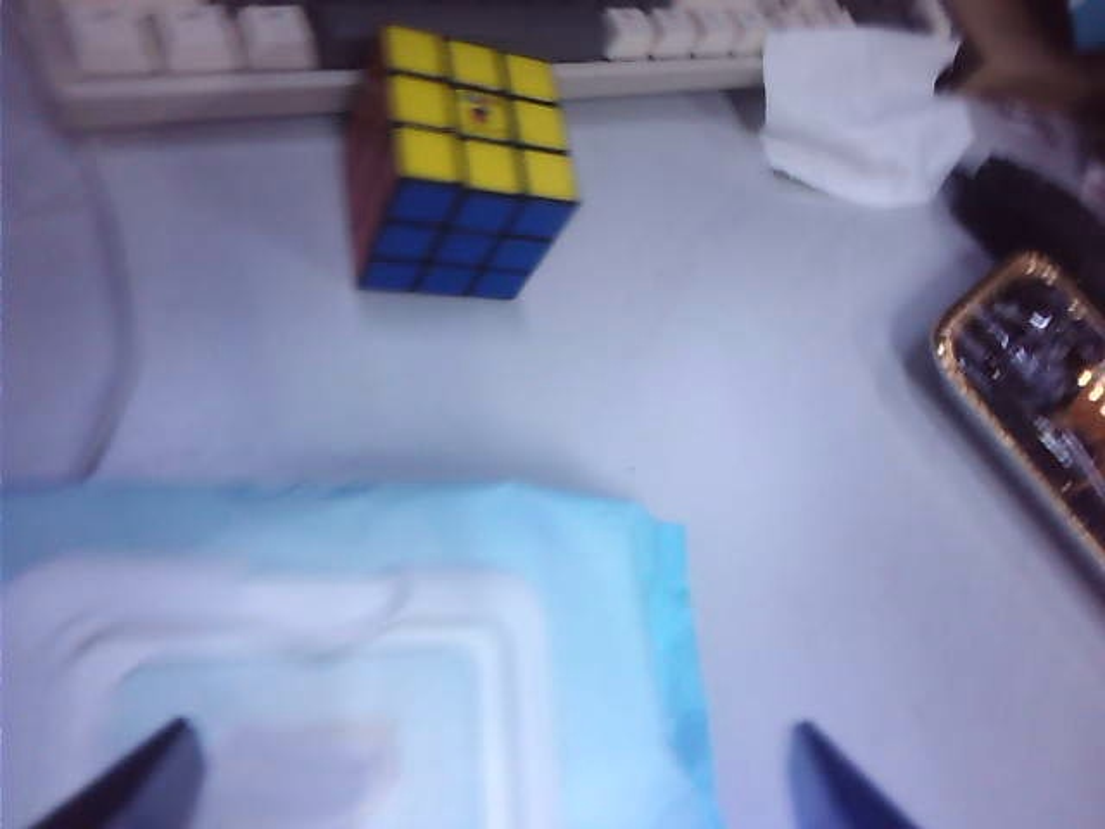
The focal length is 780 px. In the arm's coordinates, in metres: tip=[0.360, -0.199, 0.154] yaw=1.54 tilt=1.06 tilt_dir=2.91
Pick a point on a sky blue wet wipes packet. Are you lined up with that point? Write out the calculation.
Sky blue wet wipes packet: pixel (346, 691)
Spot straight below the gripper: (379, 784)
Error right in the picture ≈ -0.011 m
Error up in the picture ≈ 0.017 m
Picture right, in the arm's axes = (cos(yaw), sin(yaw)) = (cos(1.54), sin(1.54)) = (0.031, 1.000)
Picture up, in the arm's axes = (-sin(yaw), cos(yaw)) = (-1.000, 0.031)
Move = error right × picture right + error up × picture up = -0.011 × (0.031, 1.000) + 0.017 × (-1.000, 0.031) = (-0.017, -0.010) m
Goal = tip + move = (0.360, -0.199) + (-0.017, -0.010) = (0.343, -0.209) m
Length of the move = √((-0.017)² + (-0.010)²) = 0.01972 m
Lined up (within 0.02 m)? 0.01972 < 0.02, so yes
